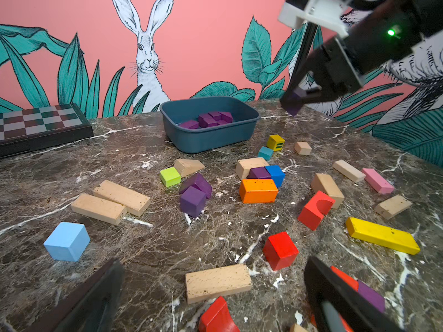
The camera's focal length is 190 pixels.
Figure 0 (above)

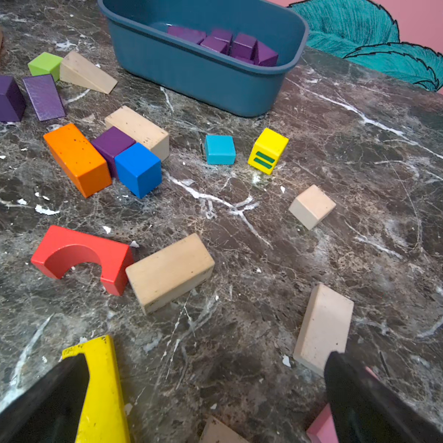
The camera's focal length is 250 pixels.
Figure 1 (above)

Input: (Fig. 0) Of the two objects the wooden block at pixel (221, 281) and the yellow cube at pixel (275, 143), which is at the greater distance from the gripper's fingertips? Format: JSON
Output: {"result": "yellow cube"}
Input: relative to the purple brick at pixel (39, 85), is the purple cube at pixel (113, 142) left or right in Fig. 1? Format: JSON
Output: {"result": "right"}
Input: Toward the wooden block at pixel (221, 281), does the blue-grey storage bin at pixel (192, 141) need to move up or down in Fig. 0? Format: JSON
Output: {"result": "down"}
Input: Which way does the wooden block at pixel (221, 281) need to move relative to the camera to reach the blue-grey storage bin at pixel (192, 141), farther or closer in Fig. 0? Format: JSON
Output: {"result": "farther"}
